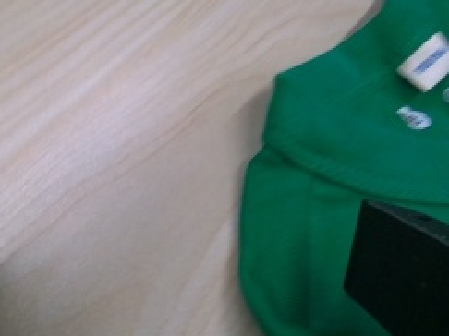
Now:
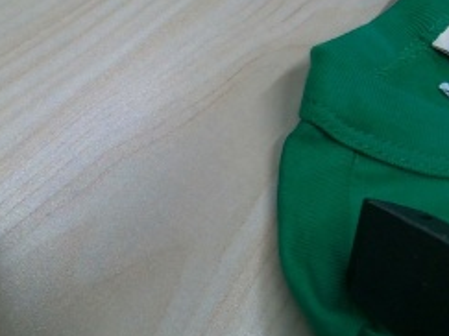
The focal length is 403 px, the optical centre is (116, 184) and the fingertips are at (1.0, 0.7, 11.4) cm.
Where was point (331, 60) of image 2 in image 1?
[291, 88]
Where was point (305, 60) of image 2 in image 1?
[266, 90]
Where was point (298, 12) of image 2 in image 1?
[259, 42]
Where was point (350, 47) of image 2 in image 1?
[311, 74]
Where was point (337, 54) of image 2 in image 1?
[296, 83]
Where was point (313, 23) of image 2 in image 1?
[274, 53]
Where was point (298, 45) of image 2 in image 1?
[258, 76]
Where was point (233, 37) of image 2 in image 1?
[197, 69]
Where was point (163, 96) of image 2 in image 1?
[127, 131]
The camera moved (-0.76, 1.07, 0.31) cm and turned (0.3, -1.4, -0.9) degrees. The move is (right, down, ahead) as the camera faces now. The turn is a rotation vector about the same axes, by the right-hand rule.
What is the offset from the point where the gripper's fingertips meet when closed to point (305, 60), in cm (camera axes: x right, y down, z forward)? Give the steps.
In image 1: (266, 90)
Lens distortion: small
Corrected for the turn = (266, 90) rotated by (-0.3, 1.4, 0.9) degrees = (279, 94)
Shift in y = 94 - 60 = 34 px
Pixels from centre = 94 - 184 = -90 px
Depth = (focal length · move down - pixels from centre · move ahead) / shift = (403 · 1.07 - (-90) · 0.31) / 34 = (431.21 - (-27.9)) / 34 = 459.11 / 34 = 13.5 cm
Right of the camera = (x - centre x) · depth / focal length = (305 - 116) · 13.5 / 403 = 6.3 cm
Down from the camera = (y - centre y) · depth / focal length = (60 - 184) · 13.5 / 403 = -4.2 cm
Offset = (right, down, depth) - fingertips = (6.3, -4.2, 13.5) - (1.0, 0.7, 11.4) = (5.3, -4.9, 2.1) cm
Between the fingers? no
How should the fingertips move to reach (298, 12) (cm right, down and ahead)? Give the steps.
In image 1: (259, 42)
Lens distortion: small
Corrected for the turn = (259, 42) rotated by (-0.3, 1.4, 0.9) degrees = (272, 45)
Shift in y = 45 - 12 = 33 px
Pixels from centre = 45 - 184 = -139 px
Depth = (focal length · move down - pixels from centre · move ahead) / shift = (403 · 1.07 - (-139) · 0.31) / 33 = (431.21 - (-43.09)) / 33 = 474.3 / 33 = 14.4 cm
Right of the camera = (x - centre x) · depth / focal length = (298 - 116) · 14.4 / 403 = 6.5 cm
Down from the camera = (y - centre y) · depth / focal length = (12 - 184) · 14.4 / 403 = -6.1 cm
Offset = (right, down, depth) - fingertips = (6.5, -6.1, 14.4) - (1.0, 0.7, 11.4) = (5.5, -6.8, 3.0) cm
Between the fingers? no
